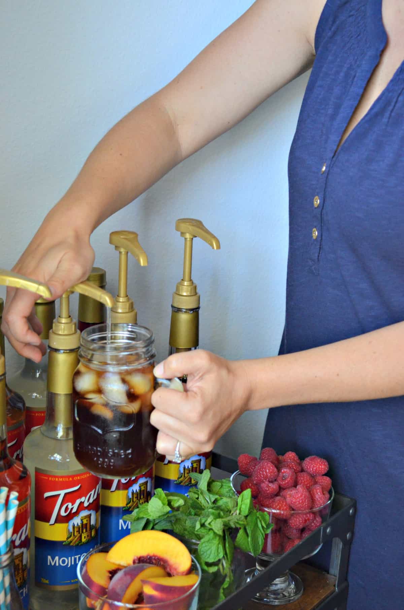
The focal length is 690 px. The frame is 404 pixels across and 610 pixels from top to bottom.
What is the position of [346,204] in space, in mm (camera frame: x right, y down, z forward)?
(190, -132, 904)

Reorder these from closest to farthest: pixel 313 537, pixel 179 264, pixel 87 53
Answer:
pixel 313 537, pixel 87 53, pixel 179 264

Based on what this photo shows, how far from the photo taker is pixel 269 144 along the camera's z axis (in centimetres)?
125

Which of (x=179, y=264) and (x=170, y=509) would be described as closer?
(x=170, y=509)

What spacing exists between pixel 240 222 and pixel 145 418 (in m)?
0.62

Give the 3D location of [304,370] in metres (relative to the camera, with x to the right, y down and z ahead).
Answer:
(0.12, 0.08, 0.80)

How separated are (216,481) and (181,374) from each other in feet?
0.68

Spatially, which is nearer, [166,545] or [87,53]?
[166,545]

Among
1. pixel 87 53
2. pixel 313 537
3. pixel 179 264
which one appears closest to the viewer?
pixel 313 537

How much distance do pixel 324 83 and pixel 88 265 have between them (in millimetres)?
447

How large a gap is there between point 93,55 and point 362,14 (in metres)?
0.39

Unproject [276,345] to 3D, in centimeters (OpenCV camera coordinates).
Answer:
(15, 8, 136)

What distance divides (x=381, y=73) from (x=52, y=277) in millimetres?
531

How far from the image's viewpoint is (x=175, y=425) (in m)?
0.72

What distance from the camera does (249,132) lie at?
48.3 inches

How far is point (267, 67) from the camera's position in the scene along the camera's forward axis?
101 cm

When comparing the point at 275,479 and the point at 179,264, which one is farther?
the point at 179,264

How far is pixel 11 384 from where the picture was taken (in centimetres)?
90

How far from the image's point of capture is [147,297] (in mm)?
1186

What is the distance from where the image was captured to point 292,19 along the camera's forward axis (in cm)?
99

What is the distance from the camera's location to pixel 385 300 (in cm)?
93

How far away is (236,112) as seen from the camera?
1.03 metres

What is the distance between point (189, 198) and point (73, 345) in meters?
0.52
